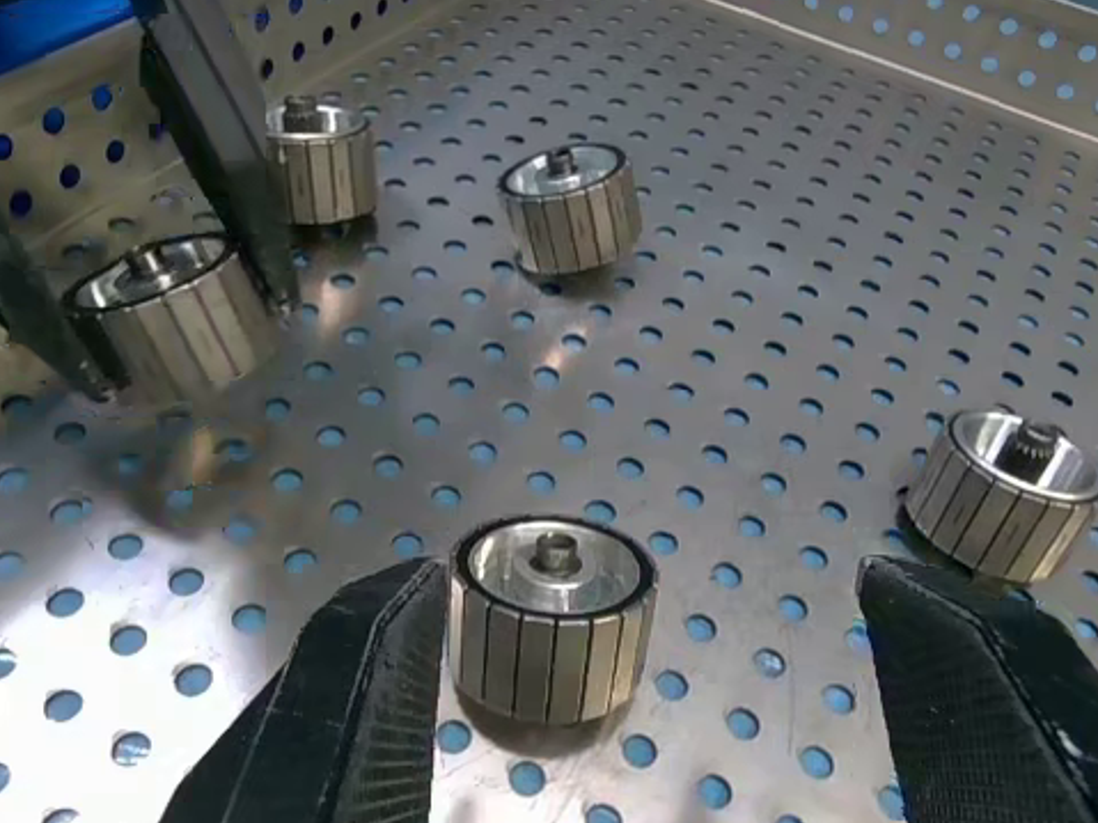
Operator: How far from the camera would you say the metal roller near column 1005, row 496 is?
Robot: 18.4 cm
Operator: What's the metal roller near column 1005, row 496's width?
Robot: 3.3 cm
